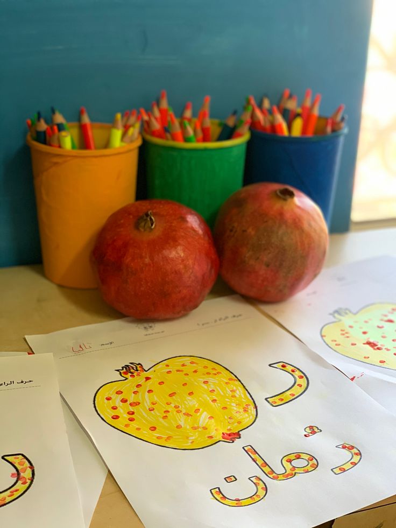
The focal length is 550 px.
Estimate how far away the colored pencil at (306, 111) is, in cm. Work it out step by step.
Opposite edges: (310, 89), (302, 134)
Actual span parallel to the image plane: about 6.1 cm
Span in the image = sqrt((310 - 302)^2 + (134 - 89)^2) = 46 px
Distance from the camera = focal length * actual span / span in the image = 550 * 6.1 / 46 = 72.9 cm
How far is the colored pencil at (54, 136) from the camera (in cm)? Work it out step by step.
Opposite edges: (55, 124), (55, 147)
Actual span parallel to the image plane: about 2.5 cm
Span in the image = 147 - 124 = 23 px
Distance from the camera = focal length * actual span / span in the image = 550 * 2.5 / 23 = 59.8 cm
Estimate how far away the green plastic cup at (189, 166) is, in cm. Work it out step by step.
Opposite edges: (145, 169), (244, 169)
Actual span parallel to the image plane: about 11.9 cm
Span in the image = 244 - 145 = 99 px
Distance from the camera = focal length * actual span / span in the image = 550 * 11.9 / 99 = 66.1 cm
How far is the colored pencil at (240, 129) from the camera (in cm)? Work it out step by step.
Opposite edges: (251, 119), (231, 139)
Actual span parallel to the image plane: about 3.4 cm
Span in the image = sqrt((251 - 231)^2 + (139 - 119)^2) = 28 px
Distance from the camera = focal length * actual span / span in the image = 550 * 3.4 / 28 = 66.8 cm
